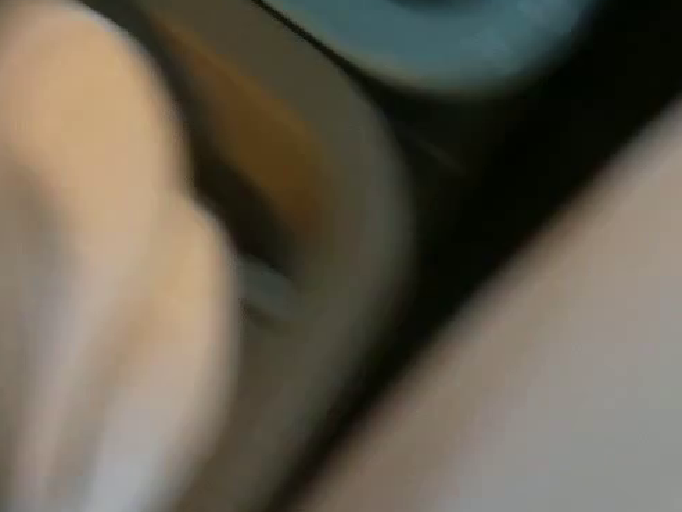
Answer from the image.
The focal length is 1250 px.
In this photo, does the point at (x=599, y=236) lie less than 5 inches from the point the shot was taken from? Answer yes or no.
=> No.
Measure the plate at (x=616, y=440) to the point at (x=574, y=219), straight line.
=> 2.0 inches.
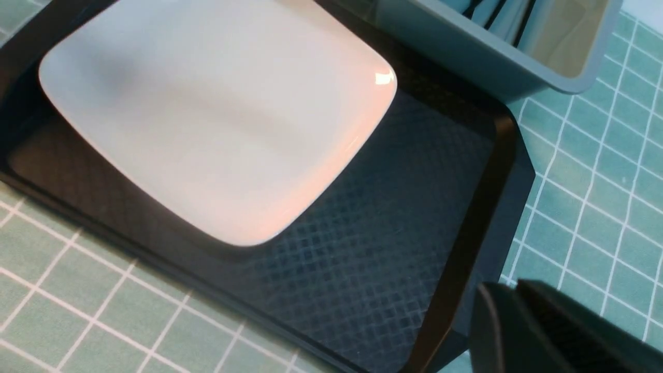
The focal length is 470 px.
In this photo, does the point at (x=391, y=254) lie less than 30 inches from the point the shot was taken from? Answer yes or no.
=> Yes.
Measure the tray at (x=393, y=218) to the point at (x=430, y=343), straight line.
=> 4.4 inches.
